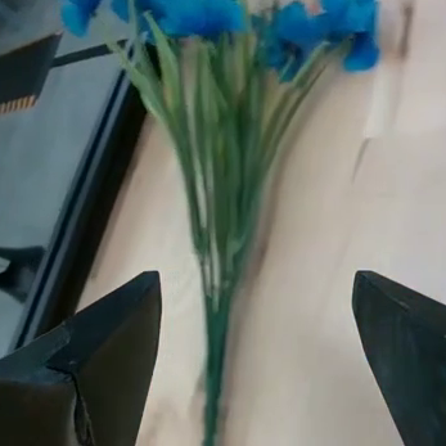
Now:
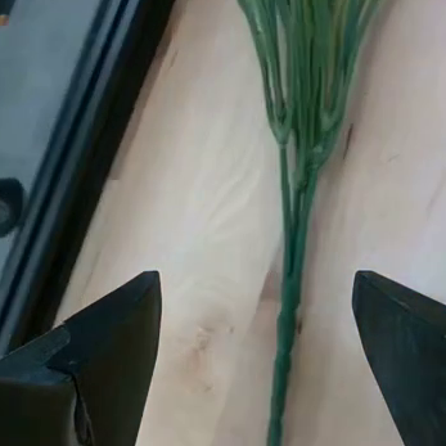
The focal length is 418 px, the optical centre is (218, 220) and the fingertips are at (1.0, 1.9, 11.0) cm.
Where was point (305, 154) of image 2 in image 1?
[220, 273]
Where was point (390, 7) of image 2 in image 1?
[292, 144]
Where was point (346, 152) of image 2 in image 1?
[260, 263]
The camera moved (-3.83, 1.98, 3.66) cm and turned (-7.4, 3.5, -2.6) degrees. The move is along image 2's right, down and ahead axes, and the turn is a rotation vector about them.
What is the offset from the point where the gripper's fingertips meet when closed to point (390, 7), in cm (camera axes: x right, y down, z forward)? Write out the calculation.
In image 1: (292, 144)
Lens distortion: small
With the camera's turn undone = (292, 144) rotated by (7.4, -3.5, 2.6) degrees = (273, 91)
Shift in x = 273 - 390 = -117 px
Pixels from centre = 273 - 218 = 55 px
Depth = (focal length × move right - pixels from centre × move ahead) / shift = (418 × (-3.83) - 55 × 3.66) / (-117) = (-1600.94 - 201.3) / (-117) = -1802.24 / (-117) = 15.4 cm
Right of the camera = (x - centre x) × depth / focal length = (390 - 218) × 15.4 / 418 = 6.3 cm
Down from the camera = (y - centre y) × depth / focal length = (7 - 220) × 15.4 / 418 = -7.8 cm
Offset = (right, down, depth) - fingertips = (6.3, -7.8, 15.4) - (1.0, 1.9, 11.0) = (5.3, -9.7, 4.4) cm
Between the fingers? no
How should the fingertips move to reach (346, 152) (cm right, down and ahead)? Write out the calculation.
In image 1: (260, 263)
Lens distortion: small
With the camera's turn undone = (260, 263) rotated by (7.4, -3.5, 2.6) degrees = (233, 210)
Shift in x = 233 - 346 = -113 px
Pixels from centre = 233 - 218 = 15 px
Depth = (focal length × move right - pixels from centre × move ahead) / shift = (418 × (-3.83) - 15 × 3.66) / (-113) = (-1600.94 - 54.9) / (-113) = -1655.84 / (-113) = 14.7 cm
Right of the camera = (x - centre x) × depth / focal length = (346 - 218) × 14.7 / 418 = 4.5 cm
Down from the camera = (y - centre y) × depth / focal length = (152 - 220) × 14.7 / 418 = -2.4 cm
Offset = (right, down, depth) - fingertips = (4.5, -2.4, 14.7) - (1.0, 1.9, 11.0) = (3.5, -4.3, 3.7) cm
Between the fingers? no
